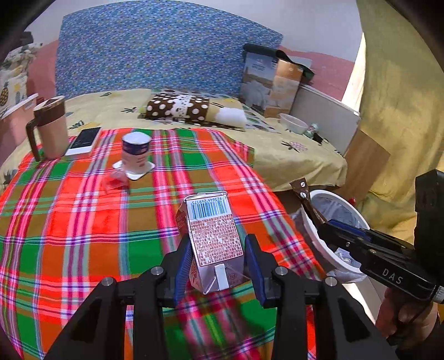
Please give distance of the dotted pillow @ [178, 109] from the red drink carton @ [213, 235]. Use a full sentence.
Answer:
Measured point to point, the dotted pillow @ [178, 109] and the red drink carton @ [213, 235] are 71.6 cm apart.
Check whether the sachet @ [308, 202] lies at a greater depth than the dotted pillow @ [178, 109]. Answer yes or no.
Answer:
no
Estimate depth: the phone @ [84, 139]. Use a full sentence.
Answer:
In camera coordinates, the phone @ [84, 139] has a depth of 30.2 cm.
